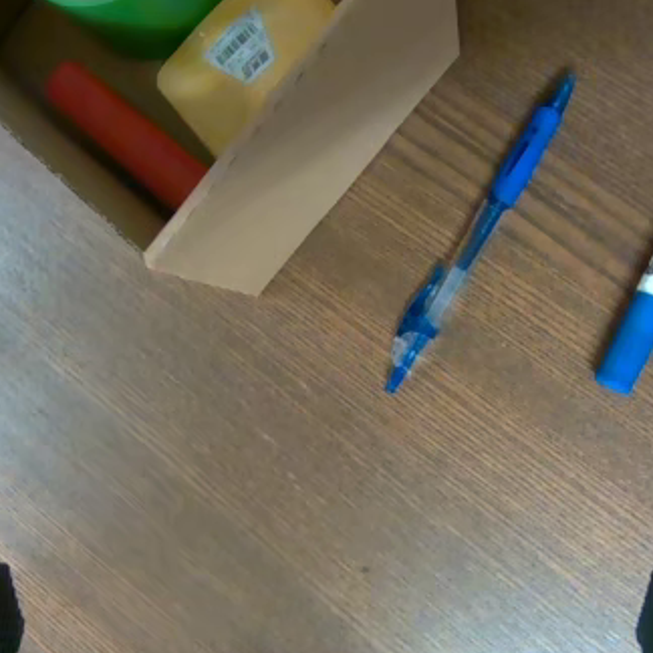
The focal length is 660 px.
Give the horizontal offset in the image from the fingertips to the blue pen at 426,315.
Right: 3.7cm
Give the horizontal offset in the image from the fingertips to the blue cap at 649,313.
Right: 11.8cm
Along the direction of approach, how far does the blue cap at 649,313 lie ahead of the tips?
15.8cm
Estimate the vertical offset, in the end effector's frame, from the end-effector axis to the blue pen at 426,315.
Down: 2.6cm
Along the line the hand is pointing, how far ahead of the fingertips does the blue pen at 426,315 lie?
18.1cm
